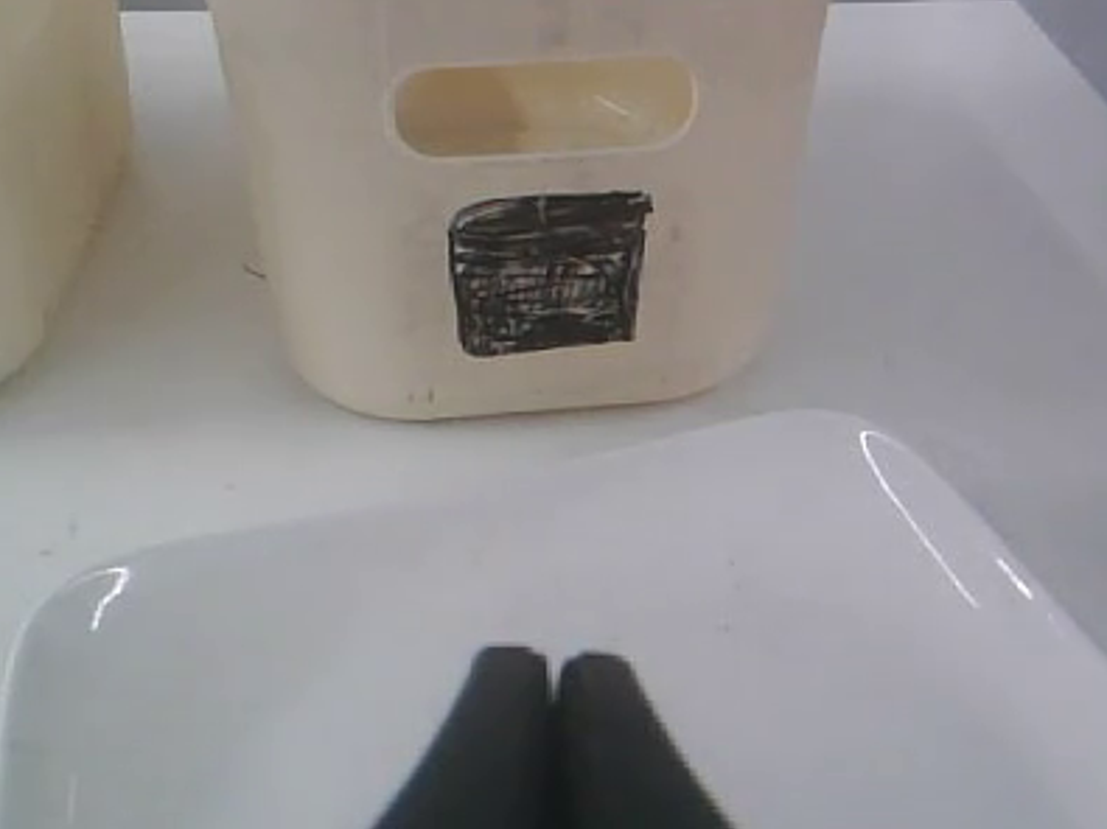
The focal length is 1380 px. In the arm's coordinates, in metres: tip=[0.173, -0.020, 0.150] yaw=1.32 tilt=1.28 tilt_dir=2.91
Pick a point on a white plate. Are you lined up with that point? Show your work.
White plate: pixel (780, 572)
Going straight down, the gripper lands: below the image
Offset right in the image ≈ 0.055 m
Offset up in the image ≈ 0.188 m
Image right, in the arm's axes = (cos(yaw), sin(yaw)) = (cos(1.32), sin(1.32)) = (0.248, 0.969)
Image up, in the arm's axes = (-sin(yaw), cos(yaw)) = (-0.969, 0.248)
Move = offset right × image right + offset up × image up = 0.055 × (0.248, 0.969) + 0.188 × (-0.969, 0.248) = (-0.169, 0.100) m
Target = tip + move = (0.173, -0.020) + (-0.169, 0.100) = (0.004, 0.080) m
Distance to move = √((-0.169)² + 0.100²) = 0.196 m
Lined up (within 0.02 m)? 0.196 ≥ 0.02, so no
